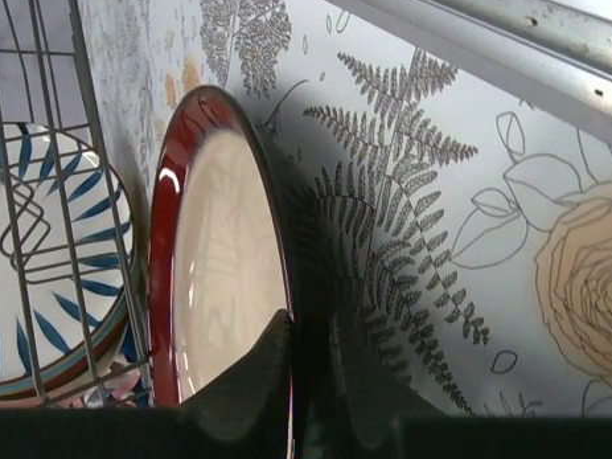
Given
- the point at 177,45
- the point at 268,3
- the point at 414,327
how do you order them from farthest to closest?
the point at 177,45
the point at 268,3
the point at 414,327

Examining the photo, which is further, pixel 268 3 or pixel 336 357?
pixel 268 3

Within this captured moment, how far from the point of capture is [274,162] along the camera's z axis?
207 mm

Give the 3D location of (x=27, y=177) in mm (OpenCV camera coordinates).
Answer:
(-215, -39, 404)

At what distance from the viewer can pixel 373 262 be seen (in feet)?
0.52

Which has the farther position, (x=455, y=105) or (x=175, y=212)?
(x=175, y=212)

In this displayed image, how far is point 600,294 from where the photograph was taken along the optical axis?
0.320 ft

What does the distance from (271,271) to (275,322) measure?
0.230ft

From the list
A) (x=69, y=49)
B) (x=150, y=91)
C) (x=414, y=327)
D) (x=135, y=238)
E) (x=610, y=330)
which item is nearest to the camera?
(x=610, y=330)

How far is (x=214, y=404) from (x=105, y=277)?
330 millimetres

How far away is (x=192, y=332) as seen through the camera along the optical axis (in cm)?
29.5

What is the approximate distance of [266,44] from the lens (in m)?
0.20

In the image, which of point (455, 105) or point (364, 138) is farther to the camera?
point (364, 138)

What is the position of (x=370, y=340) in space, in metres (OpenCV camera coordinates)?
(0.021, 0.036, 0.167)

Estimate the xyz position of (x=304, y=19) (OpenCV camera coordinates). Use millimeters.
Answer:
(0, -69, 174)

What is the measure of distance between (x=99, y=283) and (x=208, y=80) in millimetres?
196

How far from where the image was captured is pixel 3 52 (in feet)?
1.79

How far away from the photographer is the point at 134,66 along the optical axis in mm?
375

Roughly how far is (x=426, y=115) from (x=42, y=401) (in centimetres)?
32.6

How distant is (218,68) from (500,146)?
0.537 feet

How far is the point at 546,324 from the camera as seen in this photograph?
0.11 meters

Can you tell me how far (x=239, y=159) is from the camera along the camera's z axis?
215 mm
